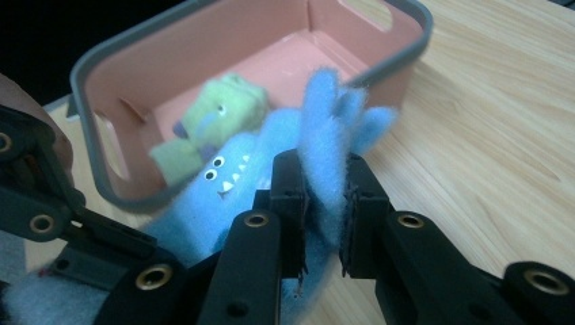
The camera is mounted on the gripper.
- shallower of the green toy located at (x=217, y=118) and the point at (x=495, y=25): the green toy located at (x=217, y=118)
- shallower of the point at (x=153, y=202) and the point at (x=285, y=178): the point at (x=285, y=178)
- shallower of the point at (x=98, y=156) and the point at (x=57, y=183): the point at (x=57, y=183)
